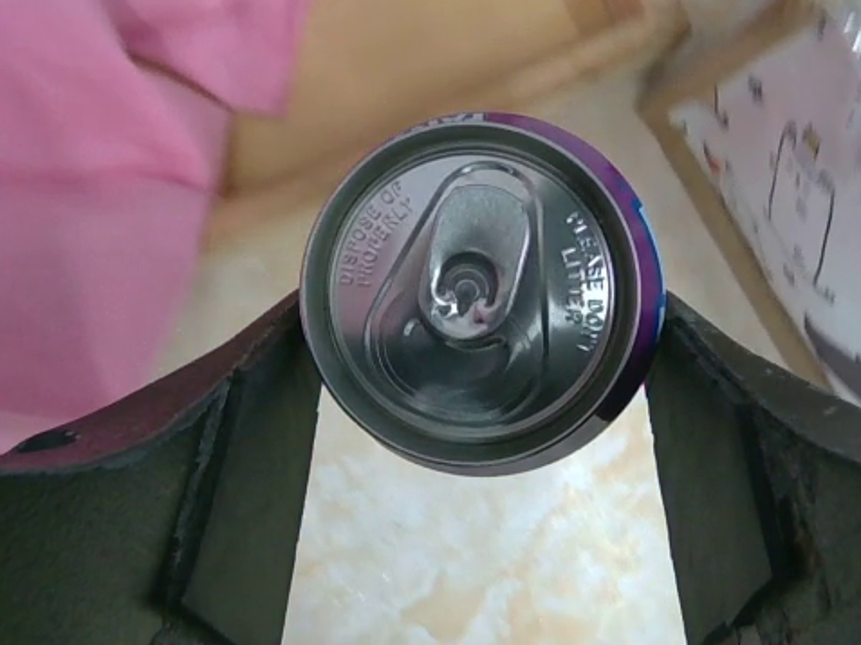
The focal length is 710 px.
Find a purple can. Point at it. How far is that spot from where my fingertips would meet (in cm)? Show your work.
Where the fingertips would meet: pixel (486, 310), depth ≈ 14.9 cm
Purple can: pixel (482, 282), depth ≈ 11.7 cm
Forward = object depth - fingertip depth = 11.7 - 14.9 = -3.2 cm
Right of the fingertips ≈ -0.1 cm
Down from the fingertips ≈ -0.9 cm
Total distance = √(forward² + right² + down²) = √((-3.2)² + (-0.1)² + (-0.9)²) = 3.3 cm
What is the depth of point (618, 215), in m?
0.117
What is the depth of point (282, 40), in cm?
32.8
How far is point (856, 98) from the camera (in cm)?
18.2
